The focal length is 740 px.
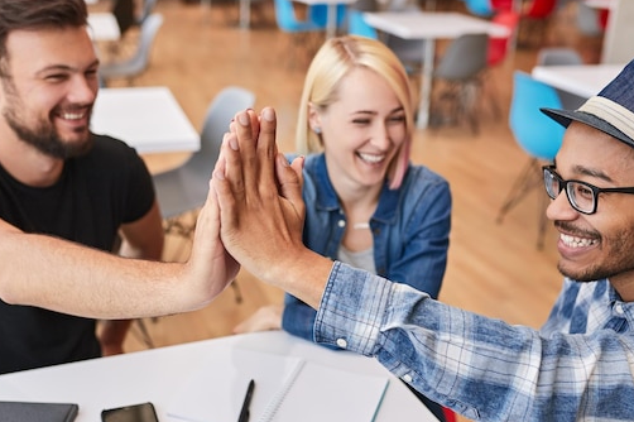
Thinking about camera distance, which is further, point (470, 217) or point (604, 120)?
point (470, 217)

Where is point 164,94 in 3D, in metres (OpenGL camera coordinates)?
(-0.81, 0.62, -3.94)

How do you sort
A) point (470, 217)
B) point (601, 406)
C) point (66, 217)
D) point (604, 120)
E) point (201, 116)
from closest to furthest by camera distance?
point (601, 406) → point (604, 120) → point (66, 217) → point (470, 217) → point (201, 116)

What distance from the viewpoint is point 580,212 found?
137 centimetres

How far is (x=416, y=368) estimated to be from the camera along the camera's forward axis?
1.11 meters

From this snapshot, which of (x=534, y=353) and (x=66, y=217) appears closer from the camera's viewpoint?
(x=534, y=353)

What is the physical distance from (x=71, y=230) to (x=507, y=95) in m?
6.89

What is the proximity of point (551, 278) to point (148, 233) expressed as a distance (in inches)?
102

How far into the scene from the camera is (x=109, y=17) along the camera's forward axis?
6.98m

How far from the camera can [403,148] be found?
2.04m

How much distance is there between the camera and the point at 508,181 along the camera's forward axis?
18.5 ft

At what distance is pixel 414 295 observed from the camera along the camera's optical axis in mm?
1135

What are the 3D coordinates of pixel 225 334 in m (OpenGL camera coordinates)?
(-0.42, -0.56, -3.37)

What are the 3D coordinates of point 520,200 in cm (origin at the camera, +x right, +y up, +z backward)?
(144, 8, -529)

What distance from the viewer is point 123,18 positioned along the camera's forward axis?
25.5 feet

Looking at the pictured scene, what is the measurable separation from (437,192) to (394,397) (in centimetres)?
69

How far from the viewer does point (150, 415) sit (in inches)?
56.2

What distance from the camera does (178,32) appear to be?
37.2 feet

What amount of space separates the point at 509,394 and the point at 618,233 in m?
0.42

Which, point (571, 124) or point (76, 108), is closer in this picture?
point (571, 124)

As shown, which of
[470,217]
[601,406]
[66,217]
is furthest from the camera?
[470,217]

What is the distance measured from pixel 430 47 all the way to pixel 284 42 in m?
4.40

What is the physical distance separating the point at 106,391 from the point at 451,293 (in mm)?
2627
